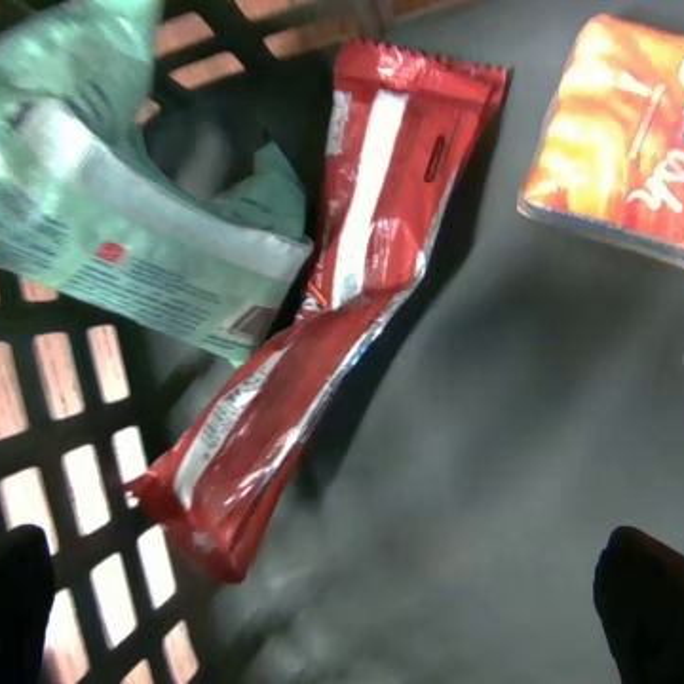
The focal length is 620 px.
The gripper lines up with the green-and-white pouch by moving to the left.
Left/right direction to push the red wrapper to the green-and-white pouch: left.
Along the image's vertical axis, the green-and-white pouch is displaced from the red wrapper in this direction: up.
